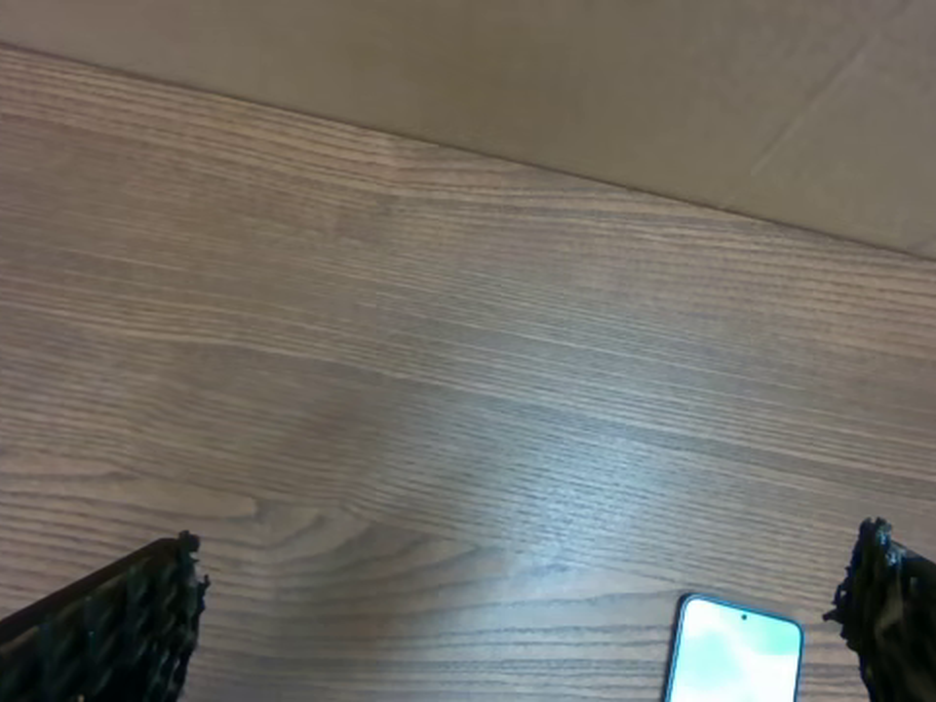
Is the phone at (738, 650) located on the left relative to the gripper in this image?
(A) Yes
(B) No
B
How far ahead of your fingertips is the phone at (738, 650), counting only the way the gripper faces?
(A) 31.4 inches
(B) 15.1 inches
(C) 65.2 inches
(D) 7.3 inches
D
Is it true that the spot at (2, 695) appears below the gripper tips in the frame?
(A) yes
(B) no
A
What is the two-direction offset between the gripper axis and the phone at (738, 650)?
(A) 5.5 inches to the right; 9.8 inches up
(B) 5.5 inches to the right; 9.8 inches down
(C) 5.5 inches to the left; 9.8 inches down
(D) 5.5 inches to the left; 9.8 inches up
B
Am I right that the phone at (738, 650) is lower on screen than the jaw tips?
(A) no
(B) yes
B
